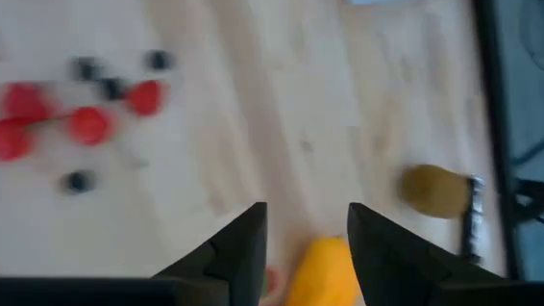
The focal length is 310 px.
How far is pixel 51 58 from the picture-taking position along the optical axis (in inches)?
7.91

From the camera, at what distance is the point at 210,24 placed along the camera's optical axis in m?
0.25

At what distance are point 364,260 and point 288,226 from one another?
0.20 meters

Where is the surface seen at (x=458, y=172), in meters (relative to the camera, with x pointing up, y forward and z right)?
(-0.026, 0.400, 0.246)

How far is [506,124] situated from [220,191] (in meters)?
0.42

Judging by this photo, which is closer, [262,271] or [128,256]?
[262,271]

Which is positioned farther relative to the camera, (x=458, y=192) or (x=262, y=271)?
(x=458, y=192)

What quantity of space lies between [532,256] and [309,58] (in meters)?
0.50

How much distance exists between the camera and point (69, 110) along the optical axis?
206mm

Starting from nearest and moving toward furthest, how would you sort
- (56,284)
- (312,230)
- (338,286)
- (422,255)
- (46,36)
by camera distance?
1. (56,284)
2. (422,255)
3. (46,36)
4. (338,286)
5. (312,230)

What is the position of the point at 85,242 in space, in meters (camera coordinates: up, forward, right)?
(-0.061, 0.212, -0.127)

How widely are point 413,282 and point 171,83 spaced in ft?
0.71

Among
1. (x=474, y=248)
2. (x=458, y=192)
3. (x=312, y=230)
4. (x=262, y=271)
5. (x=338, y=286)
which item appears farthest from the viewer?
(x=474, y=248)

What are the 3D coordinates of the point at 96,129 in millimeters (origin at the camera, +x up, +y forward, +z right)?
(15, 195, -109)

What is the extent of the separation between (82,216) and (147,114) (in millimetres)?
81

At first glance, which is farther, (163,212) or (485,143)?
(485,143)

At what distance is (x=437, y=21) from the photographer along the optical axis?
0.37 metres

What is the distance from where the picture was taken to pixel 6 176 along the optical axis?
19.2 centimetres

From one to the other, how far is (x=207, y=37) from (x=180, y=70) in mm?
35

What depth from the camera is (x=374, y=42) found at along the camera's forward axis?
0.32m

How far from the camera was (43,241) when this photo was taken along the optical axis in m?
0.20

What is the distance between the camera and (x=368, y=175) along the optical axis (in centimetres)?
32.7

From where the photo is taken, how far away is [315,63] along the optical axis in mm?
292
